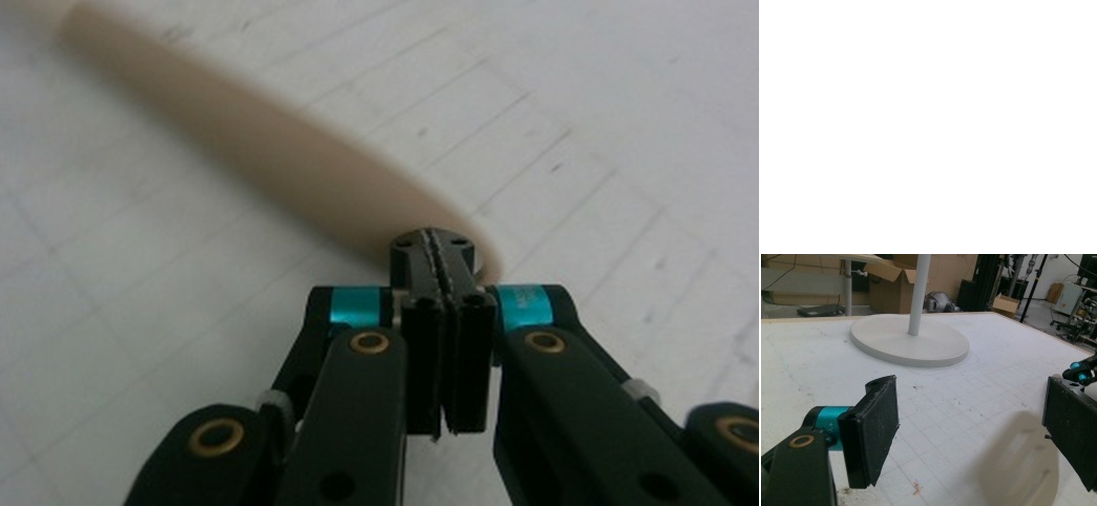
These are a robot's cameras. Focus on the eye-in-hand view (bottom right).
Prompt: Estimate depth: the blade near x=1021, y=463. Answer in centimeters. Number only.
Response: 21.0

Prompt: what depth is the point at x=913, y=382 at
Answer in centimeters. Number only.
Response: 30.0

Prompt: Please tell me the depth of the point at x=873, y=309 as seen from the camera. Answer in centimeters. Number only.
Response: 255.5

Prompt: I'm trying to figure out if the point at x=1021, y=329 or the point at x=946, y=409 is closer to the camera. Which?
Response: point at x=946, y=409

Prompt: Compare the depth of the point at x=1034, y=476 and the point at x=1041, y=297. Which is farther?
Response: point at x=1041, y=297

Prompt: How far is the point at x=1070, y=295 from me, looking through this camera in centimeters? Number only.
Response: 348.4

